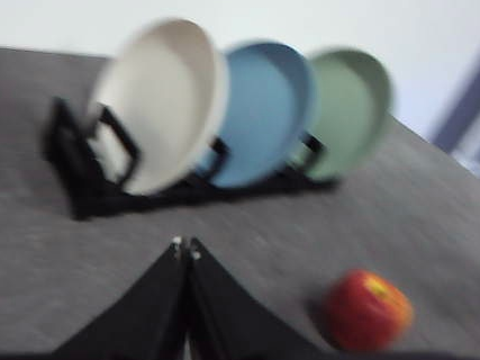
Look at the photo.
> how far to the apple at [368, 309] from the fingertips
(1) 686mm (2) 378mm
2
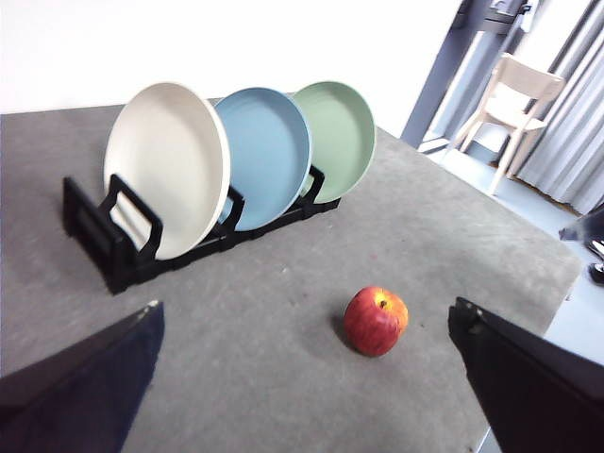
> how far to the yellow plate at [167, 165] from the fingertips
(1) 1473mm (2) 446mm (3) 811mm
2
